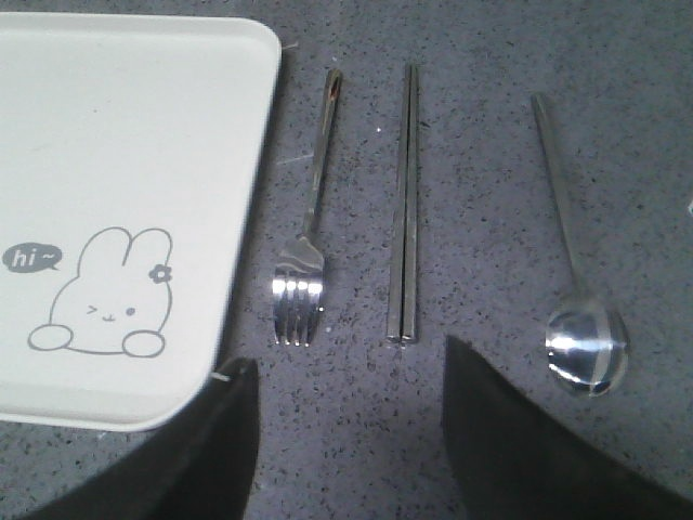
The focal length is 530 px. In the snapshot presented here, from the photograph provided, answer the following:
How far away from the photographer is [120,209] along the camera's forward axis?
29.5 centimetres

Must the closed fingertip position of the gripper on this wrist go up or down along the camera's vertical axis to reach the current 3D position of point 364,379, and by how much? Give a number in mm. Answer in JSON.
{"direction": "down", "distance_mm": 29}

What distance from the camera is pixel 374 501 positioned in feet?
0.721

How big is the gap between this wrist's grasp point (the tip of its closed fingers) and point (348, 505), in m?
0.126

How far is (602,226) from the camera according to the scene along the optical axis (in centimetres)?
27.8

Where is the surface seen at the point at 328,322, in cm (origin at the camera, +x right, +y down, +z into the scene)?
(-0.7, 3.6, 25.9)

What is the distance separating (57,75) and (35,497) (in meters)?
0.255

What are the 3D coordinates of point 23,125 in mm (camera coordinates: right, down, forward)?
(-195, -75, 329)

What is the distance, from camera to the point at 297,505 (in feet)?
0.723

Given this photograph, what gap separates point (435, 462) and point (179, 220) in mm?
177

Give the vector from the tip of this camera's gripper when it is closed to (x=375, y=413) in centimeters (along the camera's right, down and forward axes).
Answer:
(1.1, 4.1, 12.0)

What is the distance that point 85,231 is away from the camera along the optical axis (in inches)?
11.37

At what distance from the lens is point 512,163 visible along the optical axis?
300mm

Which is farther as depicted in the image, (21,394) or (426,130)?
(426,130)

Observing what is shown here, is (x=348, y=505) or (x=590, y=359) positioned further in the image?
(x=590, y=359)

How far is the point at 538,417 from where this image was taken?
8.5 cm

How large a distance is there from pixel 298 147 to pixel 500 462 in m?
0.255

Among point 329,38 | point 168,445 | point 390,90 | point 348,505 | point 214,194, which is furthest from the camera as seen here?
point 329,38

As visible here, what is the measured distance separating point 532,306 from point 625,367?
0.154 feet

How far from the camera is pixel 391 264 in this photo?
0.884 ft

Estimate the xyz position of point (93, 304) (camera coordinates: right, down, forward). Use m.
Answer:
(-0.124, 0.029, 0.267)

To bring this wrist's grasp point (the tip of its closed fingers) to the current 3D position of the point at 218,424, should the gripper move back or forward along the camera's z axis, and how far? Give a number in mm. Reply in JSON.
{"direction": "back", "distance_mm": 31}

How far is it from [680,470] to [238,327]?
20.0 cm

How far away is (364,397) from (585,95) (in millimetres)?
224

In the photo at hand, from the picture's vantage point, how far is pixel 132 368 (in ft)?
0.820

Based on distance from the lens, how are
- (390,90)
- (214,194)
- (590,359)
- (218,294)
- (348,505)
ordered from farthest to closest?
(390,90)
(214,194)
(218,294)
(590,359)
(348,505)

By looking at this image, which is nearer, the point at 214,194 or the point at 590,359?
the point at 590,359
